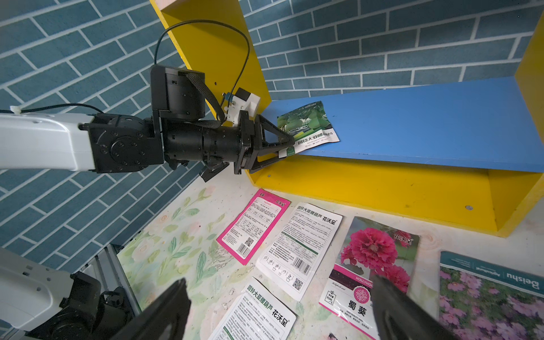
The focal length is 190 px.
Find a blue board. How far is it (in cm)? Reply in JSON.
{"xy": [412, 123], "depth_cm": 32.2}
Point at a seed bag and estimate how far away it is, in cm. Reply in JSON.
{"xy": [306, 123], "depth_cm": 42.5}
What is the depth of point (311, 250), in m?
0.384
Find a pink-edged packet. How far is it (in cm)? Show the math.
Pixel: (252, 227)
Edge pixels: (230, 253), (274, 194)
Size in pixels = √((274 − 230)² + (253 − 194)²) = 74 px
Physical size ≈ 17.4 cm
Distance from the camera = focal length × physical size ÷ size in pixels = 190 × 17.4 ÷ 74 = 44.7 cm
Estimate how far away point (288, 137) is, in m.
0.348
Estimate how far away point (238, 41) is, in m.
0.446
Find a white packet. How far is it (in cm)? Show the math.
Pixel: (301, 244)
Edge pixels: (277, 284), (317, 207)
Size in pixels = √((317 − 277)² + (284 − 207)²) = 87 px
Physical size ≈ 17.5 cm
Distance from the camera = focal length × physical size ÷ size in pixels = 190 × 17.5 ÷ 87 = 38.2 cm
